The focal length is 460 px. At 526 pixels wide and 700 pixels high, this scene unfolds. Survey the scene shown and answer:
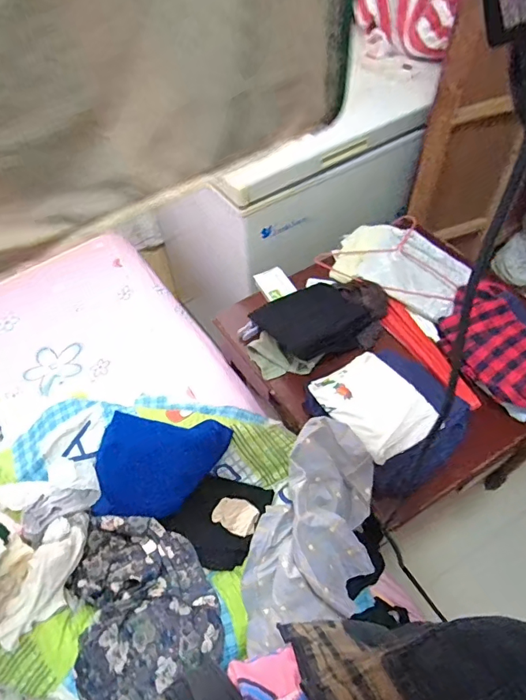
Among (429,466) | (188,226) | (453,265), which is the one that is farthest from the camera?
(188,226)

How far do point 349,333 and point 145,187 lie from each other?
819 mm

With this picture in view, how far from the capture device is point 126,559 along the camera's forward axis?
843 millimetres

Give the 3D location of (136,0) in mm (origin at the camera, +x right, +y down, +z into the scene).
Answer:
(-63, -172, 256)

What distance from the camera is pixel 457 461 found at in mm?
910

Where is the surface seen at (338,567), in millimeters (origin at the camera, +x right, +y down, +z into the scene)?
(138, 396, 801)

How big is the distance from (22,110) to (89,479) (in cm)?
81.7

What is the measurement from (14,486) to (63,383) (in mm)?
347

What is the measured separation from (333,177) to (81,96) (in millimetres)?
1119

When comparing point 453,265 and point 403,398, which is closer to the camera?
point 403,398

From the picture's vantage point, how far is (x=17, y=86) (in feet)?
0.81

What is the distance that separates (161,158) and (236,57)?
7.0cm

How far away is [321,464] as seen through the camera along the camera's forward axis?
865 mm

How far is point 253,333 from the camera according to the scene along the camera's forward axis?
3.576 feet

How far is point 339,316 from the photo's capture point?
3.651 feet

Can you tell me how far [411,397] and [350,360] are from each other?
0.15 metres

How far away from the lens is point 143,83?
281 mm

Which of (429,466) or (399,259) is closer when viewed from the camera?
(429,466)

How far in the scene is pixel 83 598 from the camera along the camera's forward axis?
78.6 cm

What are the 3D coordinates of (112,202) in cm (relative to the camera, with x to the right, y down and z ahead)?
(-9.7, -9.2, 31.0)

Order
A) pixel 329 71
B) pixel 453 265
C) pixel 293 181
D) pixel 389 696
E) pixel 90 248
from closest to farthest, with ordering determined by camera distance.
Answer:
pixel 389 696
pixel 329 71
pixel 453 265
pixel 293 181
pixel 90 248

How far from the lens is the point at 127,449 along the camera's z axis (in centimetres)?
94.9

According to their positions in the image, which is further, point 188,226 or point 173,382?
point 188,226
